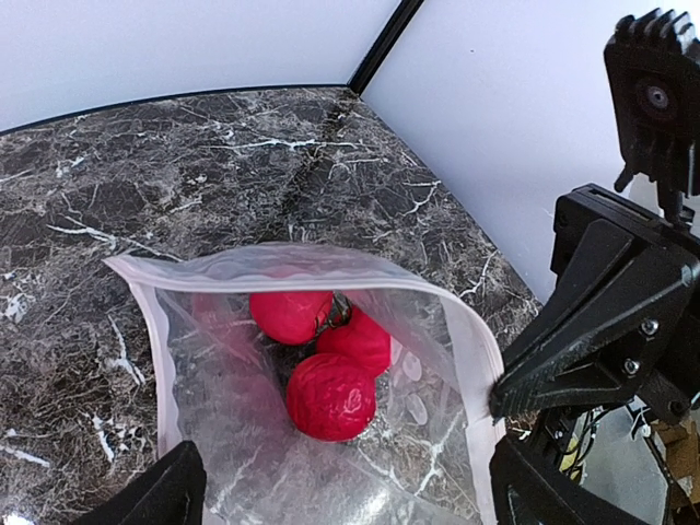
What side-to-side motion aligns the claw with the red fruit at (331,401) (millimeters)? Write numbers in words.
Left by ten millimetres.
Tell me the distance from the viewpoint to the red fruit at (331,401). Report lengths in millimeters. Write numbers in words.
Two hundred sixty-seven millimetres.
